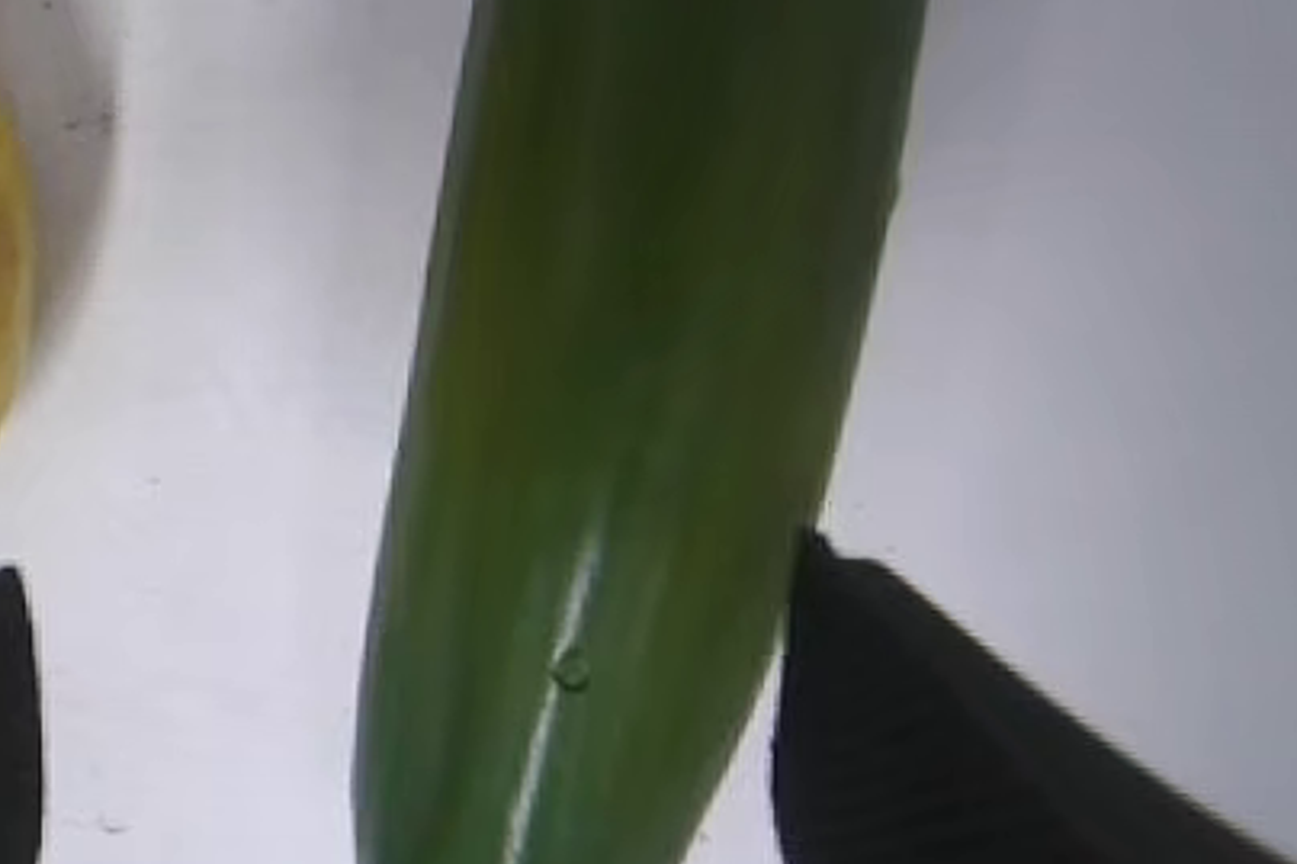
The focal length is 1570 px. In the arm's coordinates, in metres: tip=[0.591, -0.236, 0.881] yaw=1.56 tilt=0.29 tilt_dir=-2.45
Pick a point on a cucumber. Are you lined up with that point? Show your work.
Cucumber: at (659, 303)
Going straight down, the gripper lands at: (484, 491)
Offset right in the picture ~ 0.018 m
Offset up in the picture ~ 0.020 m
Picture right, in the arm's axes = (cos(yaw), sin(yaw)) = (cos(1.56), sin(1.56)) = (0.011, 1.000)
Picture up, in the arm's axes = (-sin(yaw), cos(yaw)) = (-1.000, 0.011)
Move = offset right * picture right + offset up * picture up = 0.018 * (0.011, 1.000) + 0.020 * (-1.000, 0.011) = (-0.020, 0.018) m
Target = tip + move = (0.591, -0.236) + (-0.020, 0.018) = (0.571, -0.218) m
Length of the move = sqrt((-0.020)**2 + 0.018**2) = 0.027 m
Lined up (within 0.02 m)? 0.027 >= 0.02, so no
